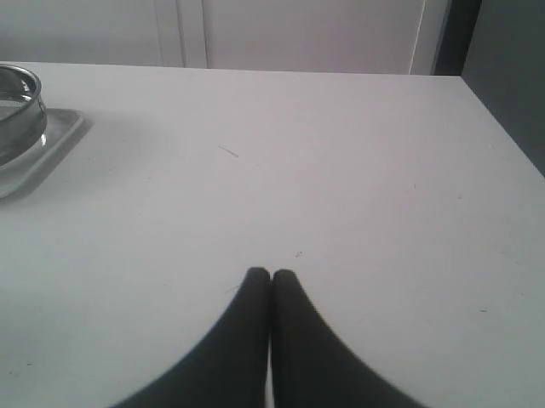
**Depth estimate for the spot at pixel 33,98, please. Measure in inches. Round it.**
approx. 19 inches

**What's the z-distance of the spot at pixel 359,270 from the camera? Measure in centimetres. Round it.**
approx. 36 centimetres

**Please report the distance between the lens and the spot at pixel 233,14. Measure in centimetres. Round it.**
approx. 110 centimetres

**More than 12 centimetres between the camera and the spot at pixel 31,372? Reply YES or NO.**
YES

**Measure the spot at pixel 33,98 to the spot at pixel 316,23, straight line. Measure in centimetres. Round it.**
approx. 79 centimetres

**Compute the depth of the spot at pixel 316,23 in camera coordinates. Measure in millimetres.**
approx. 1087 millimetres

